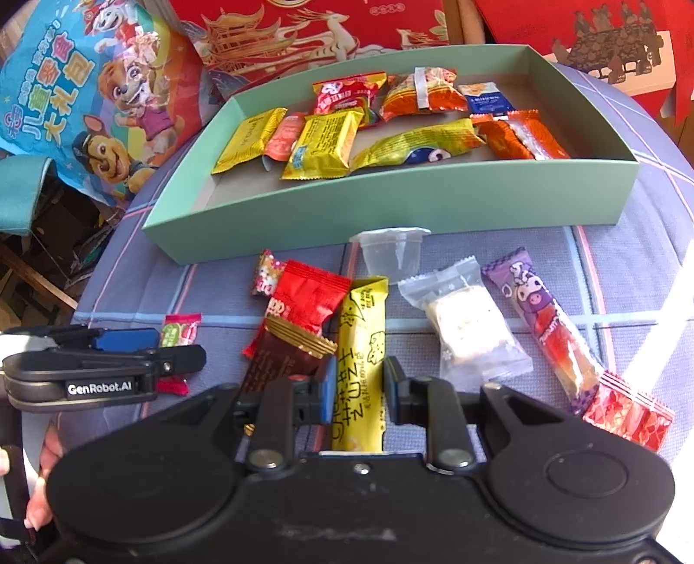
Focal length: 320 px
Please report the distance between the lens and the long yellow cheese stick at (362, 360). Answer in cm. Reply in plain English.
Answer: 13.6 cm, roughly.
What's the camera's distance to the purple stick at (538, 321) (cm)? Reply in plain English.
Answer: 15.3 cm or so.
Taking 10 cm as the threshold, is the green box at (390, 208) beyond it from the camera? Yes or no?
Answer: yes
